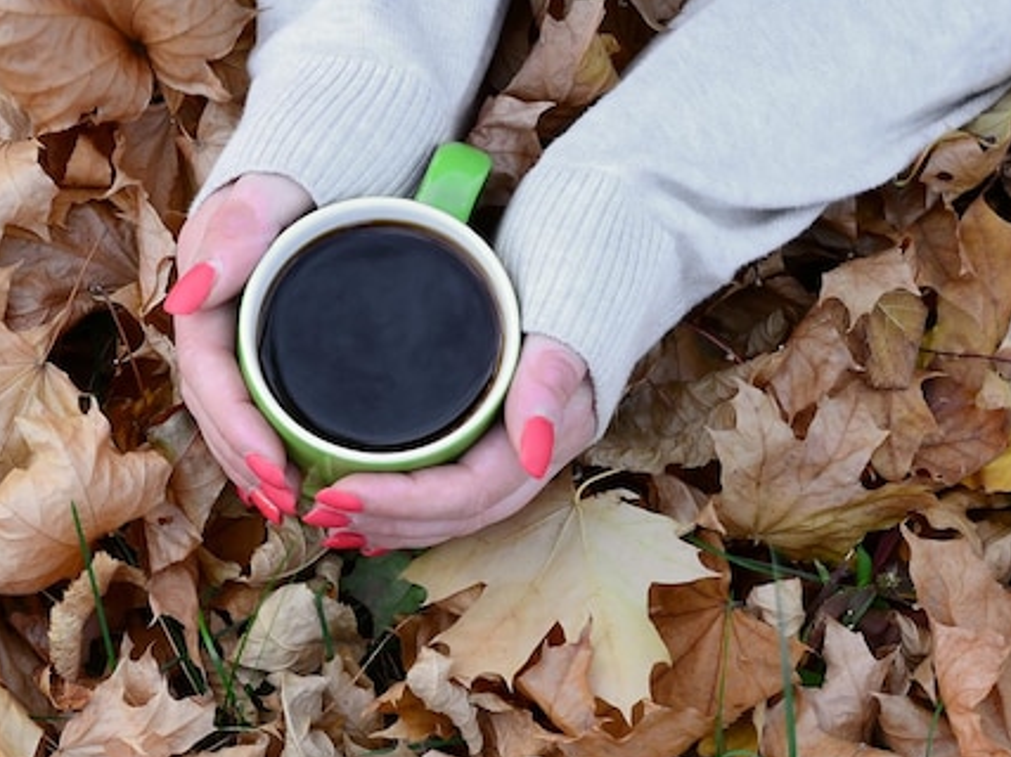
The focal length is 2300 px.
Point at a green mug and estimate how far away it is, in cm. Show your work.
Location: (382, 327)
Edges: (306, 493), (477, 150)
Apparent size = √((477 - 306)² + (493 - 150)²) = 383 px
Real size ≈ 11.9 cm
Distance = focal length · real size / apparent size = 2300 · 11.9 / 383 = 71.5 cm
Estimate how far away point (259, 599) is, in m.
0.800
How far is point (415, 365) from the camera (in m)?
0.714
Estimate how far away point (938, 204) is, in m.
0.856
